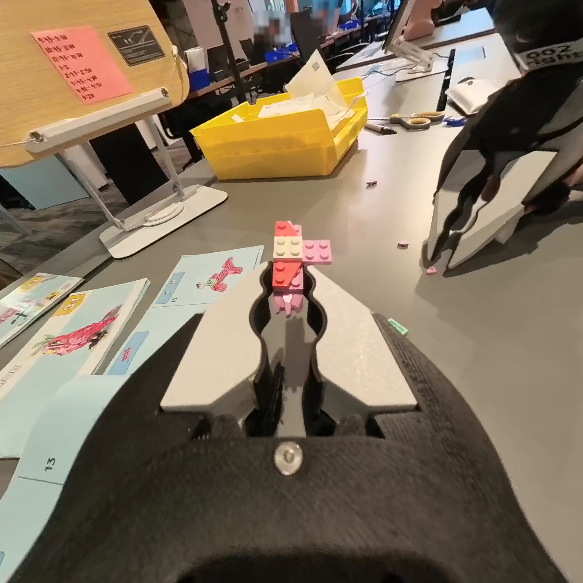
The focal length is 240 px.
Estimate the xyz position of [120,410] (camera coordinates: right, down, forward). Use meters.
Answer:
(-0.044, 0.030, 0.062)

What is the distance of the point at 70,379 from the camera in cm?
23.4

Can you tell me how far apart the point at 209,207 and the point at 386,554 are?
48.1 cm

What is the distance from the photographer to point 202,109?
2064 mm

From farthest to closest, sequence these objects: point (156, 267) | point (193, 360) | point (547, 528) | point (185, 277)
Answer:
1. point (156, 267)
2. point (185, 277)
3. point (547, 528)
4. point (193, 360)

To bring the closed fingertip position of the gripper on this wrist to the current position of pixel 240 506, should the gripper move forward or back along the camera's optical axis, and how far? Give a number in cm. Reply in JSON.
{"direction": "back", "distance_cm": 10.8}

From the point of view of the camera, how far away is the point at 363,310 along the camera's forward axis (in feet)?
0.321

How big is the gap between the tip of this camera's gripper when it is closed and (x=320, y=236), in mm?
172

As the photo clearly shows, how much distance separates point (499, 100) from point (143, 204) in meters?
0.608

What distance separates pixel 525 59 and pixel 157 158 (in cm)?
511.4

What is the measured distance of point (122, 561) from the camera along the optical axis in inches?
1.50

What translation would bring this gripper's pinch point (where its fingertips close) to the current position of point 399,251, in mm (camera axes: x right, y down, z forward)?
(115, -28, 109)

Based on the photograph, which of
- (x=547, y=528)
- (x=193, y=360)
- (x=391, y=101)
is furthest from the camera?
(x=391, y=101)

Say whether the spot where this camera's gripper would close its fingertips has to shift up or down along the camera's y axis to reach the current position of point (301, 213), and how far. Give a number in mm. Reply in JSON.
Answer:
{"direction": "up", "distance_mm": 100}

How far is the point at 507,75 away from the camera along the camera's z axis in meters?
0.641

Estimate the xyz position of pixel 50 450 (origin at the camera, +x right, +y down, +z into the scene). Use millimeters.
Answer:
(-163, 108, 166)

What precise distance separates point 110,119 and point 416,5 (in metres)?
2.042

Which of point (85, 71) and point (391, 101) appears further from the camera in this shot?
point (391, 101)

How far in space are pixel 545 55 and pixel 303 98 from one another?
0.393 m

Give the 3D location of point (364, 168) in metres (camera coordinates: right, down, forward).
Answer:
(0.127, -0.214, 0.425)

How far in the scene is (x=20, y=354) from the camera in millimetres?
277

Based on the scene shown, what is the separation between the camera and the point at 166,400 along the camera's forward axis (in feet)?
0.211

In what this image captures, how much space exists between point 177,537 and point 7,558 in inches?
8.51

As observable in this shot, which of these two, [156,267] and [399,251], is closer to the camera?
[399,251]

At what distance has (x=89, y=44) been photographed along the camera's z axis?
334mm

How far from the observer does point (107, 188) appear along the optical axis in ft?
11.622

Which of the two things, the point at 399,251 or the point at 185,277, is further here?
the point at 185,277
